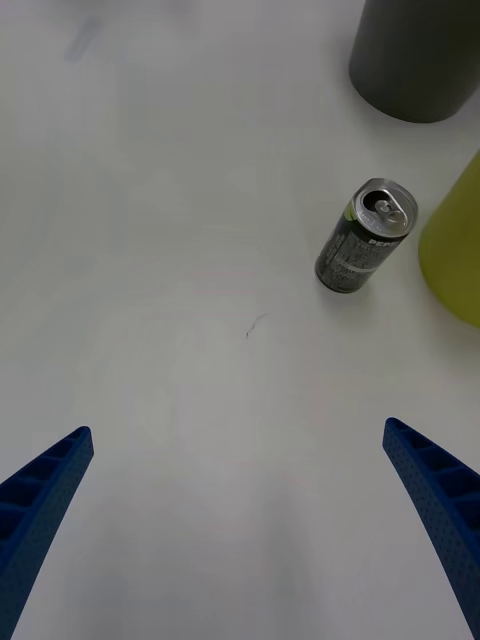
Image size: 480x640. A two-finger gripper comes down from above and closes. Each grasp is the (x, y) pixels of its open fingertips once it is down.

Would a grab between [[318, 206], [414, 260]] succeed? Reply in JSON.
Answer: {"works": true}

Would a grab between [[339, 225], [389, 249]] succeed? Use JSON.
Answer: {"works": false, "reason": "too_narrow"}

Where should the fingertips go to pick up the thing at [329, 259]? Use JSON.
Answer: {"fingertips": [[333, 203], [405, 255]]}

